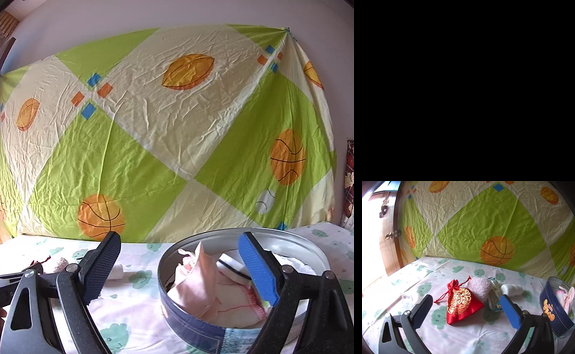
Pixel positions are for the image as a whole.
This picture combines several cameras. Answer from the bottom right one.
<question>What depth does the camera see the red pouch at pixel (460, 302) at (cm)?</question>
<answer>15.4 cm</answer>
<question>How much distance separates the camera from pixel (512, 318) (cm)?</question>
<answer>6.7 cm</answer>
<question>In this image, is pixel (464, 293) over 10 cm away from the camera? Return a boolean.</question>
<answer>true</answer>
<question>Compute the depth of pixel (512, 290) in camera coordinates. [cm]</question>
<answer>19.5 cm</answer>
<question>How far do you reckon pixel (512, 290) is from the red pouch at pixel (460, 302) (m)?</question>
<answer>0.147 m</answer>
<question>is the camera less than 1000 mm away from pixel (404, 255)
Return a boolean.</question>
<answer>true</answer>
